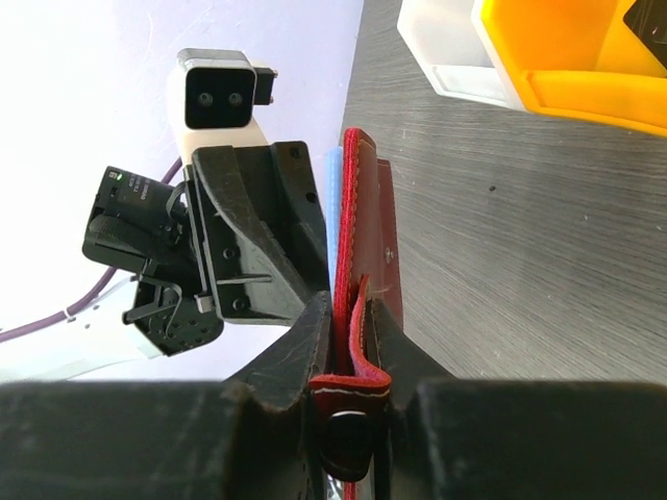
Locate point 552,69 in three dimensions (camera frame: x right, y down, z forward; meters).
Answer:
(0.121, -0.100, 0.241)

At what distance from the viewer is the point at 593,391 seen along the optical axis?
0.108 ft

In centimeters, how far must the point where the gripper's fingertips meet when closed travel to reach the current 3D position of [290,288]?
7.6

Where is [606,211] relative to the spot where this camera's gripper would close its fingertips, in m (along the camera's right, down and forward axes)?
(0.144, -0.038, 0.088)

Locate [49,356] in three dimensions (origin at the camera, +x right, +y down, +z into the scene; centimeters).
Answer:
(-23.6, 8.9, 38.7)

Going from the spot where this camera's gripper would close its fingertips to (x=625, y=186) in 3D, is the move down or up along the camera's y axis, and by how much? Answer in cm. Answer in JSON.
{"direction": "up", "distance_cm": 5.1}

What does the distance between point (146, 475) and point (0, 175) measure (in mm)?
814

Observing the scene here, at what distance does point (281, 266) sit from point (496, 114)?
21.9 centimetres

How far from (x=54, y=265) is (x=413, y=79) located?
62.2 cm

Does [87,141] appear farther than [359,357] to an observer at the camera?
Yes

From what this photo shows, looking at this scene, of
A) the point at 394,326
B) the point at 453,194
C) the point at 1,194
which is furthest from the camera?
the point at 1,194

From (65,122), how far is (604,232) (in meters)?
0.723

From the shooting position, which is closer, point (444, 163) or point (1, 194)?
point (444, 163)

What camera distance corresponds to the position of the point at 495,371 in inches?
12.29

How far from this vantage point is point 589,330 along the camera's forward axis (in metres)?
0.240

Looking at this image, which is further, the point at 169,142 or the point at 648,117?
the point at 169,142

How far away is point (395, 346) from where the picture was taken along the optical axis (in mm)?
94

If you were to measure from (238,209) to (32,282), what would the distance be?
65.3 centimetres

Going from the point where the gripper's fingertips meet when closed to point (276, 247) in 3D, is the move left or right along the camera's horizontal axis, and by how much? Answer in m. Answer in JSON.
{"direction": "left", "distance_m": 0.035}

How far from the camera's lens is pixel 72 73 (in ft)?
2.183

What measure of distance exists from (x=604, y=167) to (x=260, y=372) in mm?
237

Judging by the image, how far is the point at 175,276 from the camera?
35.2 cm

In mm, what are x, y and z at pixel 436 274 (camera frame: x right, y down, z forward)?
(93, 22, 401)

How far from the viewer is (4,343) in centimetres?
39.6

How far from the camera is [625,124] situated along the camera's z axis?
19.5 centimetres

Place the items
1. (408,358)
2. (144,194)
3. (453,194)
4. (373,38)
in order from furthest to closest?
(373,38) > (453,194) > (144,194) > (408,358)

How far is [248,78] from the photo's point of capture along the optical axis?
272 millimetres
